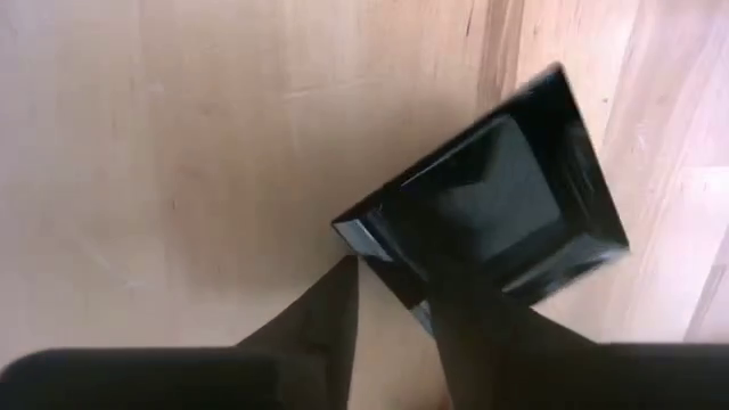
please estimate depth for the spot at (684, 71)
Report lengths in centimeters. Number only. 13.2
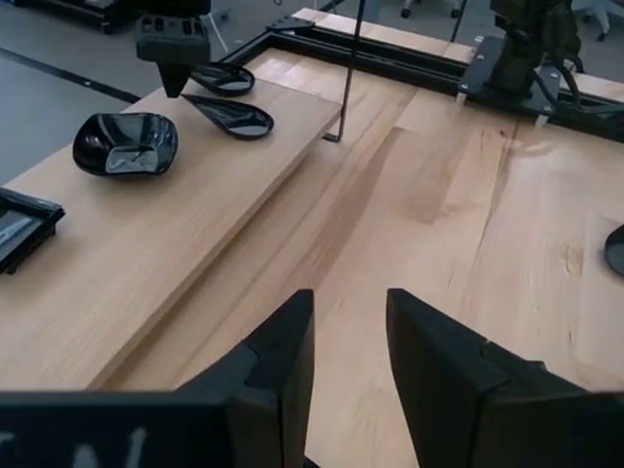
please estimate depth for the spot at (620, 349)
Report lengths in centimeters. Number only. 32.7
